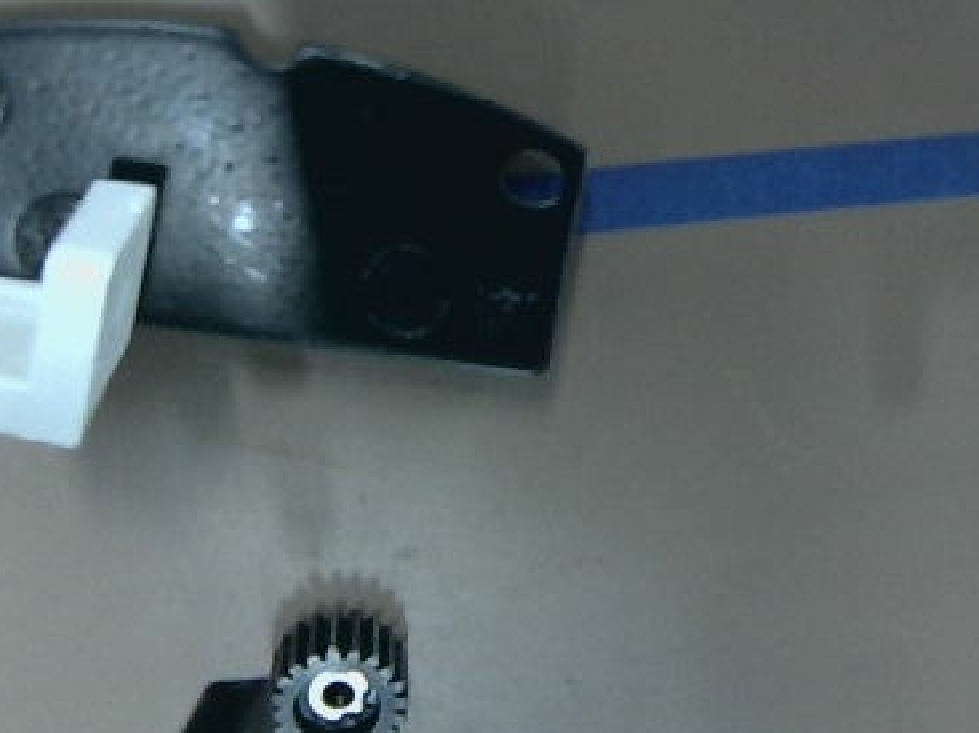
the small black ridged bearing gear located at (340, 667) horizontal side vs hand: Left.
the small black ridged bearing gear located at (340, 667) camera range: 210 mm.
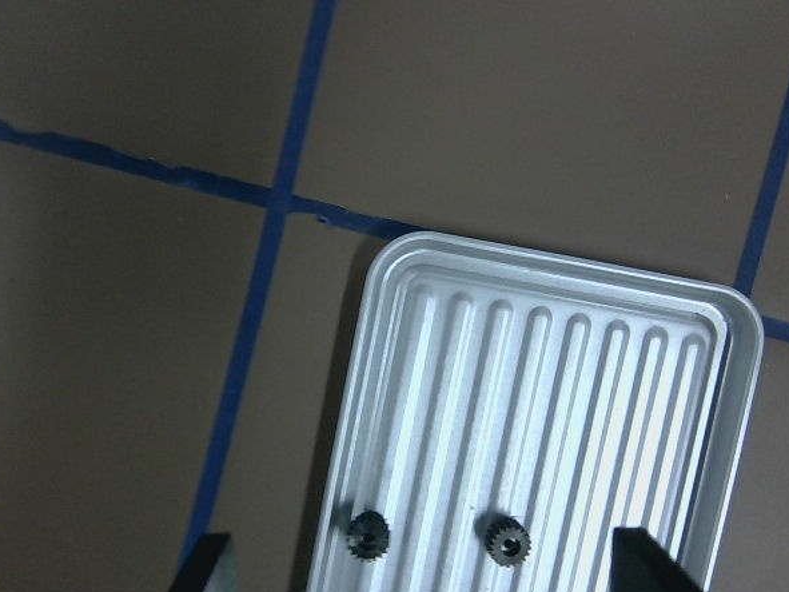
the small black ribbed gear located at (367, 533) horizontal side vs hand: Left.
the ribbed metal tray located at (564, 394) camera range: 312 mm.
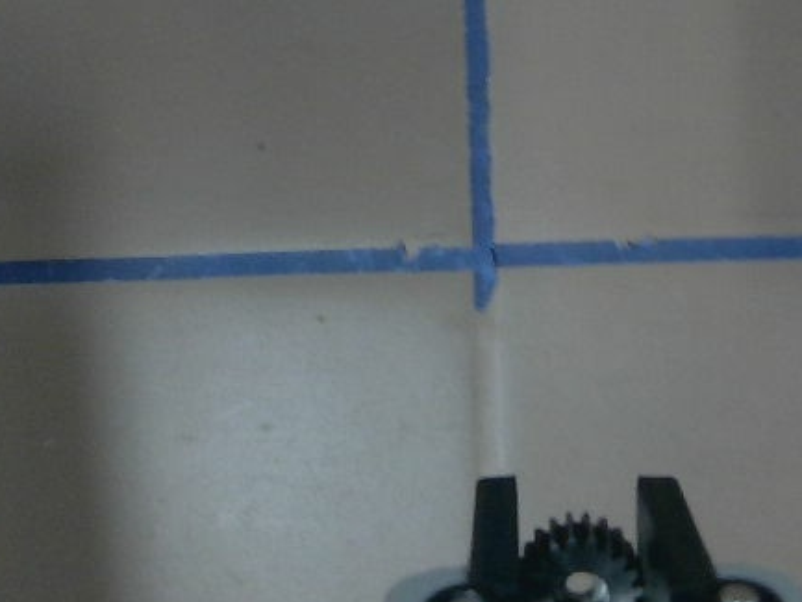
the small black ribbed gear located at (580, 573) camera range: 152 mm.
